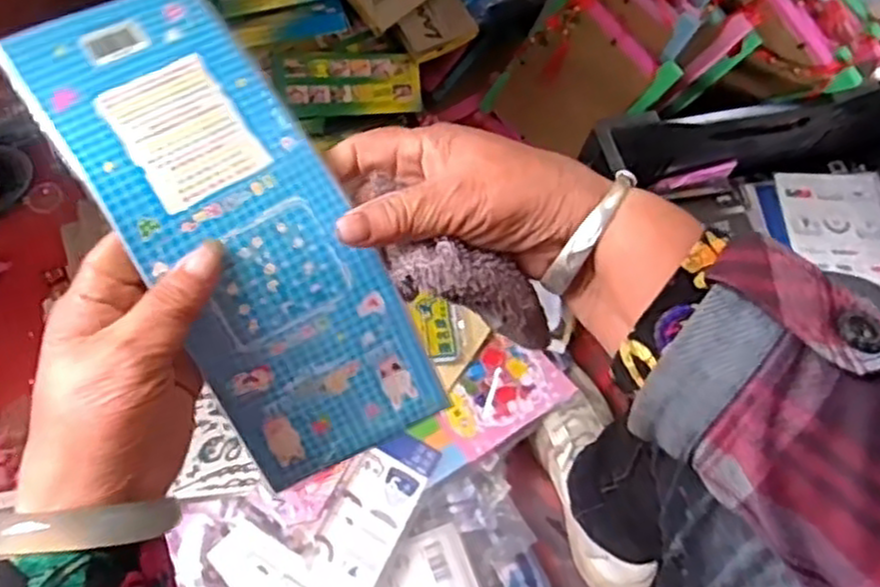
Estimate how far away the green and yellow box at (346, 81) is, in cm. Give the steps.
Opposite edges: (275, 86), (420, 81)
True span ≈ 16.8 cm
Apparent span = √((420 - 275)² + (86 - 81)²) = 145 px
Focal length ≈ 730 px
Distance = focal length · true span / apparent span = 730 · 16.8 / 145 = 84.6 cm
